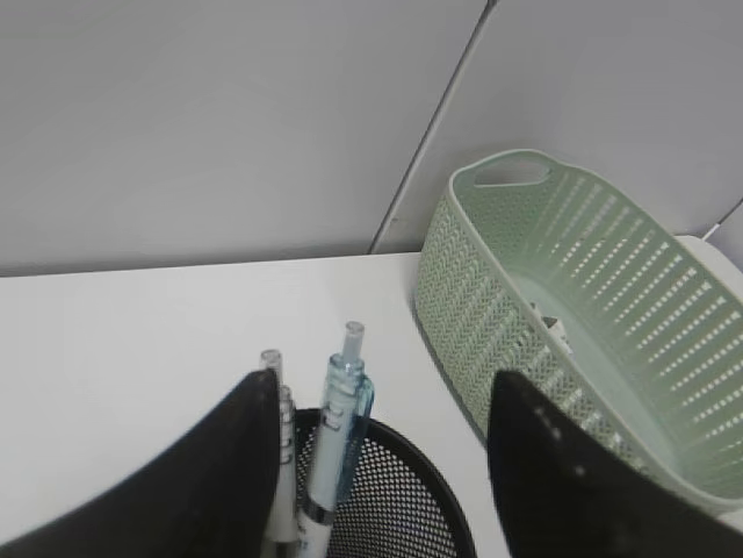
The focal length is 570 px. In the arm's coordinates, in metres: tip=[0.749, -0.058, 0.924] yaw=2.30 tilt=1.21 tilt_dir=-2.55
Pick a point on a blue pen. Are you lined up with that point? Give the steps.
Blue pen: pixel (339, 423)
Where the gripper would land if it went straight down: (296, 532)
Error right in the picture ≈ 0.001 m
Error up in the picture ≈ 0.016 m
Picture right, in the arm's axes = (cos(yaw), sin(yaw)) = (cos(2.30), sin(2.30)) = (-0.666, 0.746)
Picture up, in the arm's axes = (-sin(yaw), cos(yaw)) = (-0.746, -0.666)
Move = error right · picture right + error up · picture up = 0.001 · (-0.666, 0.746) + 0.016 · (-0.746, -0.666) = (-0.013, -0.010) m
Target = tip + move = (0.749, -0.058) + (-0.013, -0.010) = (0.736, -0.068) m
Length of the move = √((-0.013)² + (-0.010)²) = 0.016 m
Lined up (within 0.02 m)? 0.016 < 0.02, so yes
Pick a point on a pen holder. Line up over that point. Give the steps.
Pen holder: pixel (432, 494)
Where the gripper would land if it went straight down: (296, 532)
Error right in the picture ≈ 0.039 m
Error up in the picture ≈ 0.014 m
Picture right, in the arm's axes = (cos(yaw), sin(yaw)) = (cos(2.30), sin(2.30)) = (-0.666, 0.746)
Picture up, in the arm's axes = (-sin(yaw), cos(yaw)) = (-0.746, -0.666)
Move = error right · picture right + error up · picture up = 0.039 · (-0.666, 0.746) + 0.014 · (-0.746, -0.666) = (-0.036, 0.020) m
Target = tip + move = (0.749, -0.058) + (-0.036, 0.020) = (0.713, -0.038) m
Length of the move = √((-0.036)² + 0.020²) = 0.041 m
Already lined up (within 0.02 m)? 0.041 ≥ 0.02, so no
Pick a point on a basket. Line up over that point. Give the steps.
Basket: pixel (547, 279)
Where the gripper would land if it went straight down: (296, 532)
Error right in the picture ≈ 0.183 m
Error up in the picture ≈ 0.228 m
Picture right, in the arm's axes = (cos(yaw), sin(yaw)) = (cos(2.30), sin(2.30)) = (-0.666, 0.746)
Picture up, in the arm's axes = (-sin(yaw), cos(yaw)) = (-0.746, -0.666)
Move = error right · picture right + error up · picture up = 0.183 · (-0.666, 0.746) + 0.228 · (-0.746, -0.666) = (-0.292, -0.015) m
Target = tip + move = (0.749, -0.058) + (-0.292, -0.015) = (0.457, -0.073) m
Length of the move = √((-0.292)² + (-0.015)²) = 0.292 m
Already lined up (within 0.02 m)? 0.292 ≥ 0.02, so no
